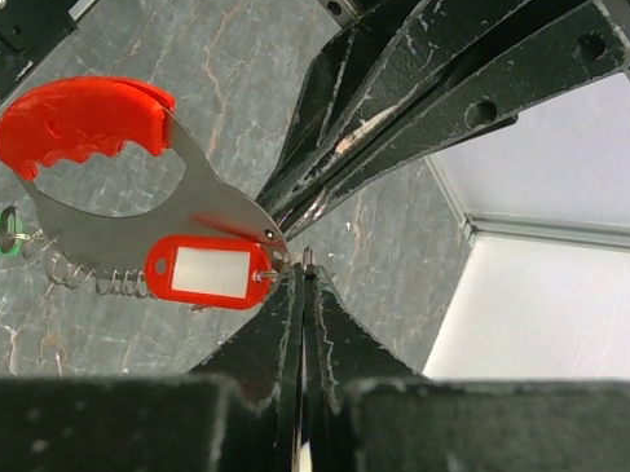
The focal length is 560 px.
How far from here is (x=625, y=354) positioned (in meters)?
0.794

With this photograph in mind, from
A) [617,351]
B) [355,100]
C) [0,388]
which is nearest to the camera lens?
[0,388]

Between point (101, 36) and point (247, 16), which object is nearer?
point (101, 36)

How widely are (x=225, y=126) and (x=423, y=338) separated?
0.510 meters

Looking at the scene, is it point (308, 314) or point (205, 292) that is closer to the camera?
point (308, 314)

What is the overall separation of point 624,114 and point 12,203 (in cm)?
68.9

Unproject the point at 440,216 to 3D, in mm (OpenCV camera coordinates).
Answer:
(197, -31, 881)

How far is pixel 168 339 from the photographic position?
1.676ft

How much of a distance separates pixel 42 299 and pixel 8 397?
42.8 centimetres

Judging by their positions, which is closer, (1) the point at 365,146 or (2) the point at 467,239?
(1) the point at 365,146

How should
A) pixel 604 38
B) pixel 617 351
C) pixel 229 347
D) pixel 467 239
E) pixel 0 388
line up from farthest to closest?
pixel 467 239 → pixel 617 351 → pixel 604 38 → pixel 229 347 → pixel 0 388

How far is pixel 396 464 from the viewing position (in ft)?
0.101

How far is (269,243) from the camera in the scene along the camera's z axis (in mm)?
174

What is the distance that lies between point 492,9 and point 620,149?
0.705 m

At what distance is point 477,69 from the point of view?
15.6cm

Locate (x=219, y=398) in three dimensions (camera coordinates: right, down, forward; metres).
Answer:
(-0.006, 0.010, 0.034)

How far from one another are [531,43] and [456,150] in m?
0.789

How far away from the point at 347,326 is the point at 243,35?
49.1 cm

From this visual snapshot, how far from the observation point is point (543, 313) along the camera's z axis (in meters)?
0.884

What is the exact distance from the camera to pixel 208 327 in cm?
54.5

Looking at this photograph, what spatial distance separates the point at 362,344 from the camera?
0.093m

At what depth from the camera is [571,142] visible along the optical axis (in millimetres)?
776

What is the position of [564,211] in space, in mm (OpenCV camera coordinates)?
(405, -40, 908)
